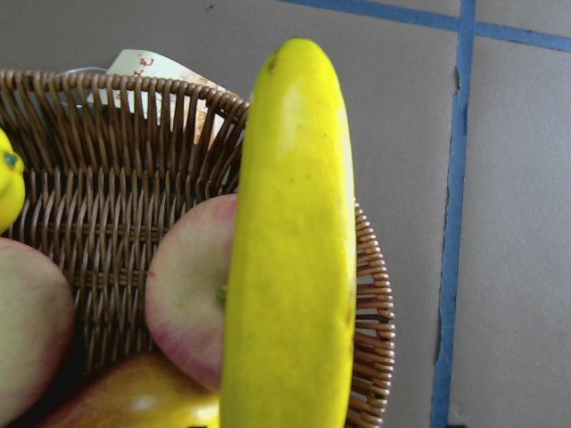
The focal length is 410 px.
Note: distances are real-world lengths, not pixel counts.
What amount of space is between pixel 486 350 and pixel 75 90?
9.92 inches

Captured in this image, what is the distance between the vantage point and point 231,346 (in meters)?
0.114

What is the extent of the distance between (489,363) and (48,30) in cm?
31.2

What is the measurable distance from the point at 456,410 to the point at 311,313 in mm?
163

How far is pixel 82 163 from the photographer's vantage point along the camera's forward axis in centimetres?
21.1

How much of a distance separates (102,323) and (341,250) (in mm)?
147

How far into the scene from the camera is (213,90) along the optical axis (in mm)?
190

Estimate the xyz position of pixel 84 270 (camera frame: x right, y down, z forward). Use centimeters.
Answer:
(-10.2, 2.9, 20.8)

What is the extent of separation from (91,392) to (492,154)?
0.241m

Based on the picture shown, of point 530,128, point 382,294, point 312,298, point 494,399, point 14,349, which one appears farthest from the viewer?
point 530,128

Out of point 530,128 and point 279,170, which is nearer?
point 279,170

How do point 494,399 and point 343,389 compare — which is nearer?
point 343,389

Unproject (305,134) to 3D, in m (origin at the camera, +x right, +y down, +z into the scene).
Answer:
(0.006, -0.023, 0.123)

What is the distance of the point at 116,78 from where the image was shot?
0.610 ft

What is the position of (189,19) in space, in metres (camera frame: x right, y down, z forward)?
(-0.057, -0.114, 0.242)

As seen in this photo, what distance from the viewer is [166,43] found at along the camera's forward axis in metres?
0.239

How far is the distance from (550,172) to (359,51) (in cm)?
13.7

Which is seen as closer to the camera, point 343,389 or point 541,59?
point 343,389

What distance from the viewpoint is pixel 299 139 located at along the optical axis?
12.3cm

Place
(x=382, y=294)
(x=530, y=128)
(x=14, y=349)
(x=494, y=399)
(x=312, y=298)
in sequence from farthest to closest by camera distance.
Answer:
(x=530, y=128) → (x=494, y=399) → (x=382, y=294) → (x=14, y=349) → (x=312, y=298)

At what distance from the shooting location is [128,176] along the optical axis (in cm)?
21.7

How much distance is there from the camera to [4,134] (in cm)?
18.2

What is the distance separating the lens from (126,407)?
15.4 centimetres
